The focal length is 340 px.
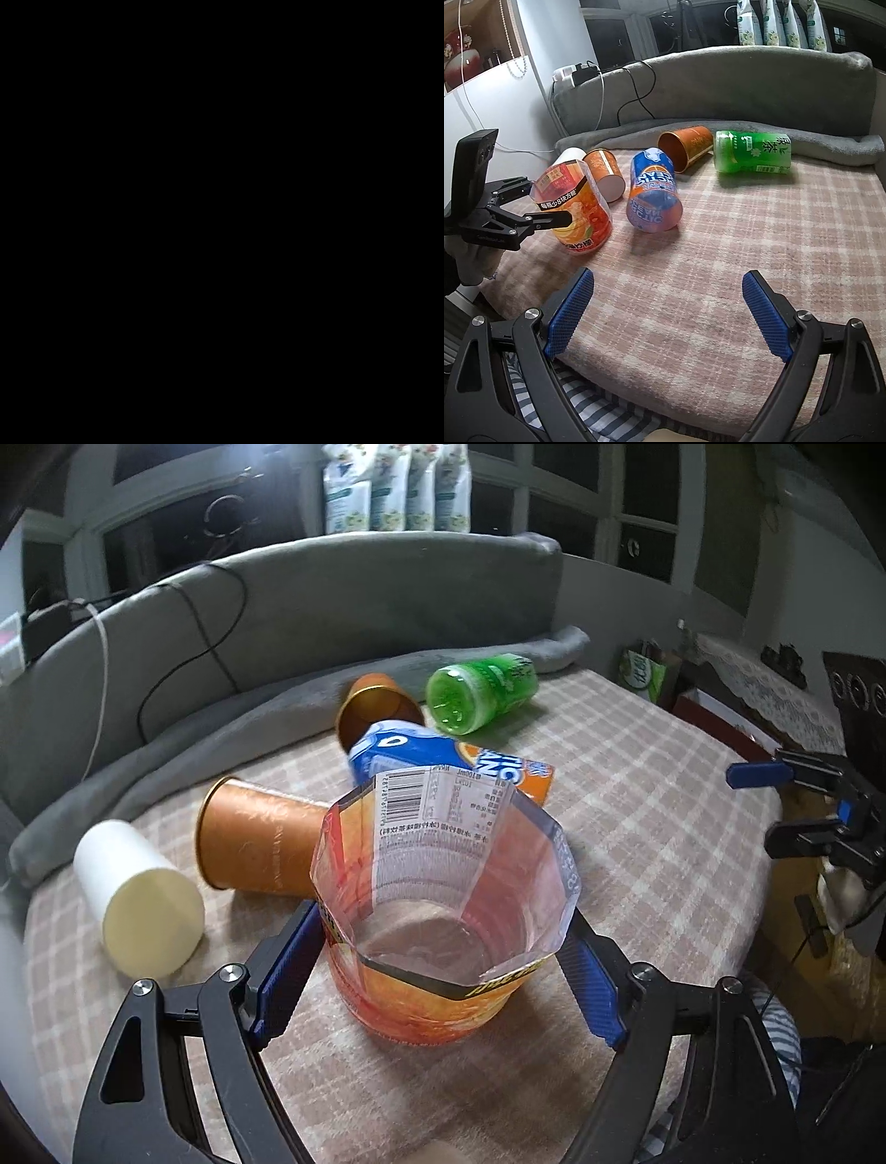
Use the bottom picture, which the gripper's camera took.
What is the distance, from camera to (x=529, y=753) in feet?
1.00

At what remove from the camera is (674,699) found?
2.261 feet

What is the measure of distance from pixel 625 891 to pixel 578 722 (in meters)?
0.22

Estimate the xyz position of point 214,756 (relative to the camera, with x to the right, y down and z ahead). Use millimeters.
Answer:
(-207, -52, 267)

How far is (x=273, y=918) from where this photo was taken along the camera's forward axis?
0.18 meters

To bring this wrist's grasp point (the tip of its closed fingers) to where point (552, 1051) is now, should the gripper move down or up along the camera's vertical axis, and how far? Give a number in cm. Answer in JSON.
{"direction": "down", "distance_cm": 8.2}

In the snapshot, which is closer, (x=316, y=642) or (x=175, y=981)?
(x=175, y=981)

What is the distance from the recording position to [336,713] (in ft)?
1.03

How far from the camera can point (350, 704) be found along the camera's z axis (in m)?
0.25

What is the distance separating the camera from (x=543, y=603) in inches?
17.47

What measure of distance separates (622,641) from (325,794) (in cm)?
73.3

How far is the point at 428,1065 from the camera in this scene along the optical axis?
0.13 m

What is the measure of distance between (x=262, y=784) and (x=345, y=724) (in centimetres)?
9.4

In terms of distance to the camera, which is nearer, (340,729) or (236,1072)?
(236,1072)

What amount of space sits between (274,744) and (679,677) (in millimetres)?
956

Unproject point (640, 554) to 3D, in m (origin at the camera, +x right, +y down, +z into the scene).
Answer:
(1.176, -1.493, 1.281)

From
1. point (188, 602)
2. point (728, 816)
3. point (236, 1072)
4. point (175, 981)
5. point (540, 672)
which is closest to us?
point (236, 1072)

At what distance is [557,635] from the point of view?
461mm

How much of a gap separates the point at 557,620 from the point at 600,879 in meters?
0.47

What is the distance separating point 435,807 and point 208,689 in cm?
29.8

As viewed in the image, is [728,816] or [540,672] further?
[540,672]

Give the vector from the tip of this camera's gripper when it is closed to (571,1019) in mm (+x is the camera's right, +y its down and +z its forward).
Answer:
(69, 71, 11)

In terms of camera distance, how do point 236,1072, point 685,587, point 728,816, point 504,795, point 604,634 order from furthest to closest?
point 685,587
point 604,634
point 728,816
point 504,795
point 236,1072

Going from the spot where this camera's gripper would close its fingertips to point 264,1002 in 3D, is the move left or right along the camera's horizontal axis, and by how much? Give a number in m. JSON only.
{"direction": "left", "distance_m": 0.041}

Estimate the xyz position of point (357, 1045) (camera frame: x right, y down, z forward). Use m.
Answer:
(-0.038, 0.112, 0.133)

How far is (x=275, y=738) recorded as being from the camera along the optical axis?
0.29 meters

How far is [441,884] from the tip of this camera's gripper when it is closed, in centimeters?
1.0
